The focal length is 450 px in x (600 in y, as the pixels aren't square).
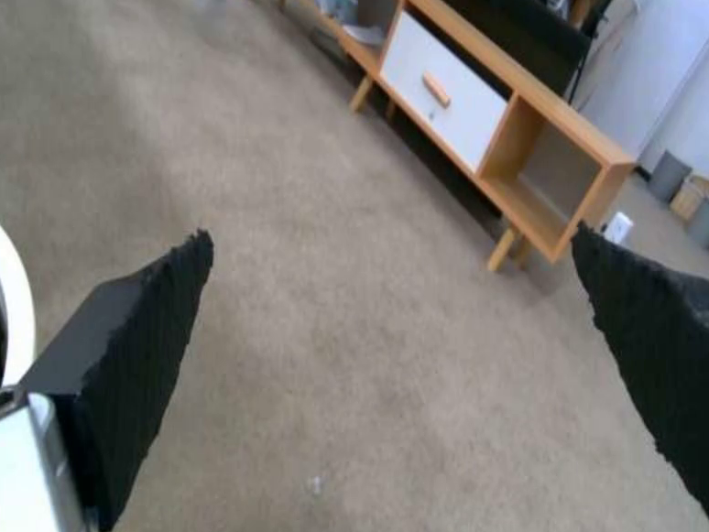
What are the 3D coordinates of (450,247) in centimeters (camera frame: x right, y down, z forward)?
(28.8, -4.2, 133.9)

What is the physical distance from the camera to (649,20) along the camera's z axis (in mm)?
3322

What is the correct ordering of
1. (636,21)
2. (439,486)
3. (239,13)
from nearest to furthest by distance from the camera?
(439,486)
(239,13)
(636,21)

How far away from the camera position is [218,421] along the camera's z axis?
66.8 centimetres

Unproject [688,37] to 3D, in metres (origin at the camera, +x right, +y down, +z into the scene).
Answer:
(2.443, -1.257, 3.179)

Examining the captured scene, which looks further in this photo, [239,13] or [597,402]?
[239,13]

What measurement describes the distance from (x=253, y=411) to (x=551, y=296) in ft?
3.607

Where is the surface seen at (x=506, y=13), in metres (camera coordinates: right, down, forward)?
(0.538, -0.674, 1.553)

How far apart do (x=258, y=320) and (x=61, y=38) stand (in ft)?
2.702

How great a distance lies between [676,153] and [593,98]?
0.710 m

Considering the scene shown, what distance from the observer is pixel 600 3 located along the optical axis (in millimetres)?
2760

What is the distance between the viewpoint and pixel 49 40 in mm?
1098

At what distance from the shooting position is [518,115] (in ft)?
4.283

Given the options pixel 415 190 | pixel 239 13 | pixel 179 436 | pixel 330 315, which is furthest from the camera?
pixel 239 13

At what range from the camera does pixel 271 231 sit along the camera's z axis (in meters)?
1.009

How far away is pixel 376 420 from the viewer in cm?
79.8

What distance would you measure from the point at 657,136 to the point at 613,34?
0.726 m

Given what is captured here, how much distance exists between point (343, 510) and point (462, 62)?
1064 millimetres

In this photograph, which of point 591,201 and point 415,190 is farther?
point 415,190

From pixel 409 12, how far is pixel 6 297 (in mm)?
1470

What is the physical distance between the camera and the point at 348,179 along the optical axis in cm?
133.0

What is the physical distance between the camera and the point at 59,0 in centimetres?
124.0

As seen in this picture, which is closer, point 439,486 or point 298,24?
point 439,486
